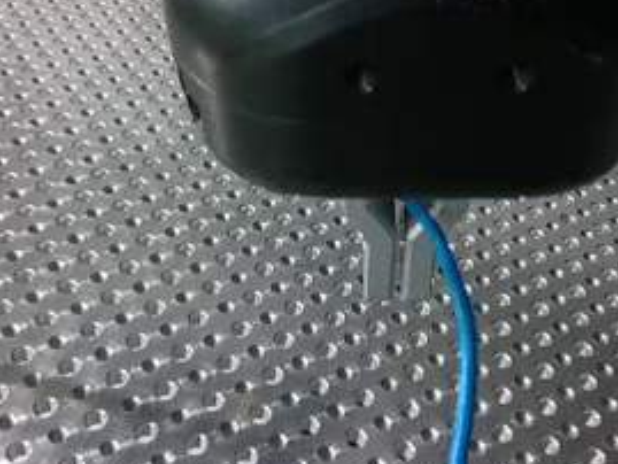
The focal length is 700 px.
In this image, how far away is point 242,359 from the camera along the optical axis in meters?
0.306

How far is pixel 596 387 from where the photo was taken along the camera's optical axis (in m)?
0.318

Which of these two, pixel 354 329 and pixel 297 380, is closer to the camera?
pixel 297 380

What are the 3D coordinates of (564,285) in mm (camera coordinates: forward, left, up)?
(365, -136, -29)

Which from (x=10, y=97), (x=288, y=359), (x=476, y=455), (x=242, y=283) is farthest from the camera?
(x=10, y=97)

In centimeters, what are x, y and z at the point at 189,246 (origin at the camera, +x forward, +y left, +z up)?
(35.4, 6.0, -0.8)

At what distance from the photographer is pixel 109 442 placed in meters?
0.271

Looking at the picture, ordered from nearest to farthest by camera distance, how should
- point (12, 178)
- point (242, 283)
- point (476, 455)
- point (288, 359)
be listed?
point (476, 455), point (288, 359), point (242, 283), point (12, 178)

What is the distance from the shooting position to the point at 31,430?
27.0 cm

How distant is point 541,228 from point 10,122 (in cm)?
30.9

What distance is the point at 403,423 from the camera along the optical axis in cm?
29.1

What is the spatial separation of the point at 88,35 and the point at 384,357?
31.8 centimetres

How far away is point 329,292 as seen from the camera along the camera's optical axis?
0.341 m

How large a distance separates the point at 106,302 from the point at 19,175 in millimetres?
98

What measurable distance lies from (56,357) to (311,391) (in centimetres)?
10.7

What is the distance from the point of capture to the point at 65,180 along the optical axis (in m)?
0.377

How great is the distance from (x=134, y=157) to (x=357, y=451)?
0.213m

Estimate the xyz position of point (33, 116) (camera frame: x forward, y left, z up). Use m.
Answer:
(0.413, 0.158, 0.067)

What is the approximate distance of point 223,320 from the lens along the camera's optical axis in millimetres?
320

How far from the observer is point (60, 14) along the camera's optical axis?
19.87 inches

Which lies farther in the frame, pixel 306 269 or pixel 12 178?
pixel 12 178

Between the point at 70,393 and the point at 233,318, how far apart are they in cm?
7.6
